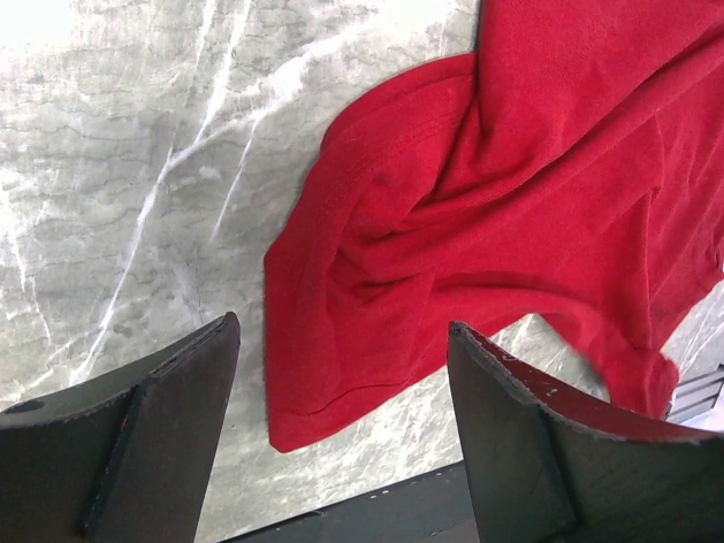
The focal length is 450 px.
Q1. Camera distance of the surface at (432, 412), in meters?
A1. Approximately 0.33 m

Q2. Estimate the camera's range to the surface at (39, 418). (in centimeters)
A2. Approximately 6 cm

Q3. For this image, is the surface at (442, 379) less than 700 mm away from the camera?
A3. Yes

